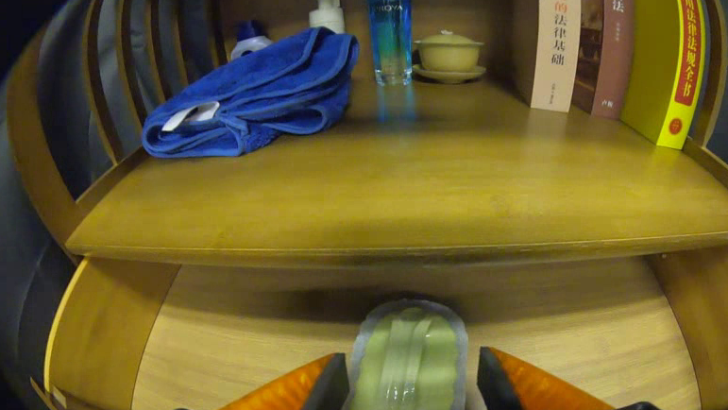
Question: Compute the depth of the broad countertop @ column 417, row 186 in camera coordinates. Report lengths in centimeters. Answer in a sentence.
Answer: The distance between the lens and the broad countertop @ column 417, row 186 is 15.8 cm.

Question: Distance of the spot at column 206, row 125 from the lens in centimeters? Answer in a sentence.
Answer: Measured from the camera, the spot at column 206, row 125 is 21.6 cm away.

Question: Which sits further from the lens, the spot at column 313, row 340 or the spot at column 567, row 185? Answer in a sentence.
Answer: Given the spot at column 567, row 185 and the spot at column 313, row 340, the farther one from the lens is the spot at column 313, row 340.

Question: Which one is closer up, the spot at column 230, row 162 or the spot at column 287, row 224? Answer in a sentence.
Answer: The spot at column 230, row 162 and the spot at column 287, row 224 differ in depth, and the closer of them is the spot at column 287, row 224.

Question: What's the distance between the broad countertop @ column 417, row 186 and the spot at column 287, row 224 in centimeters? Answer in a sentence.
Answer: In the real scene, the broad countertop @ column 417, row 186 and the spot at column 287, row 224 are separated by 6.9 cm, point to point.

Question: What's the range from the camera to the spot at column 593, row 288 in centimeters? Answer in a sentence.
Answer: The spot at column 593, row 288 is at a depth of 20.2 cm.

Question: How much is the distance from the spot at column 567, row 185 to the spot at column 600, row 284 in centimeters? Answer in a sentence.
Answer: The Euclidean distance from the spot at column 567, row 185 to the spot at column 600, row 284 measures 14.2 cm.

